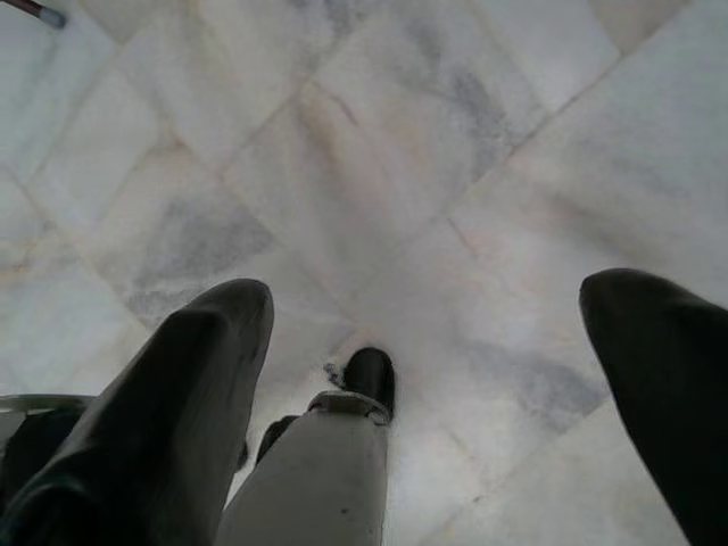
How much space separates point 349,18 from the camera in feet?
2.146

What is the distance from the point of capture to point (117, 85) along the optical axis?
72.7 centimetres

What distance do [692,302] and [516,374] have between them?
1.874 ft

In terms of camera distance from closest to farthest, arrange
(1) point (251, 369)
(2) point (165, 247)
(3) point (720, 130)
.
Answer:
(1) point (251, 369) < (3) point (720, 130) < (2) point (165, 247)

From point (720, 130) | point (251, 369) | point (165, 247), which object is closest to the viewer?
point (251, 369)

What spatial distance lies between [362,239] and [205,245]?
0.241 m

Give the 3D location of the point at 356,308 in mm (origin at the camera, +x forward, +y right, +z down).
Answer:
(645, -9, 60)

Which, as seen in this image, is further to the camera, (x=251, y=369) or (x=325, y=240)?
(x=325, y=240)

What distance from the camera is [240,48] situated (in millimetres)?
686

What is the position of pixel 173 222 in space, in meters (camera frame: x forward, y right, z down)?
(0.701, -0.292, -0.067)

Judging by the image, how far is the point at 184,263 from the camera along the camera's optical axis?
69.5 centimetres

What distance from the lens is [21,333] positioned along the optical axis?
0.753 meters

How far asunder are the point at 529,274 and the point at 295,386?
1.185ft

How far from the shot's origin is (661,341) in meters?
0.073

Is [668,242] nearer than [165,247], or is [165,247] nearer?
[668,242]

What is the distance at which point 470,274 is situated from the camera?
61.9cm

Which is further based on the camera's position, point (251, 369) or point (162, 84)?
point (162, 84)

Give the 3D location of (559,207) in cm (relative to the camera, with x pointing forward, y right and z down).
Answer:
(60.1, 25.8, -7.7)

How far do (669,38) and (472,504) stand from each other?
66.5cm

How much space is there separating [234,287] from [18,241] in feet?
2.843

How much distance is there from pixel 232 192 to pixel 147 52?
27.1cm

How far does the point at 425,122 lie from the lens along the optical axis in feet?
2.077

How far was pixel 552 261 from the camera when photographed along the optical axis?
0.601 metres
